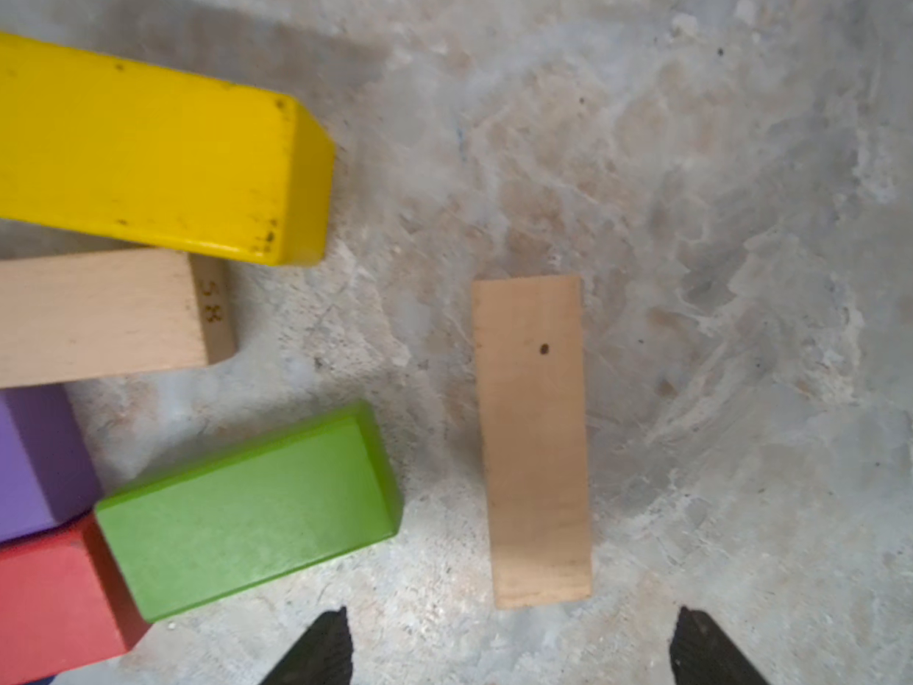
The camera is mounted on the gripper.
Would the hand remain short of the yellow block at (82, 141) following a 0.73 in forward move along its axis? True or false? true
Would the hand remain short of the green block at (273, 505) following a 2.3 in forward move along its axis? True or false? false
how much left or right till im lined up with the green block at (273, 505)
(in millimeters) left by 52 mm
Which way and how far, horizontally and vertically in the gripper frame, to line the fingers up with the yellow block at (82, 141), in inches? left by 2.9 in / up by 3.2 in
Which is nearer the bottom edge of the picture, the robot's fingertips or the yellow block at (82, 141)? the robot's fingertips
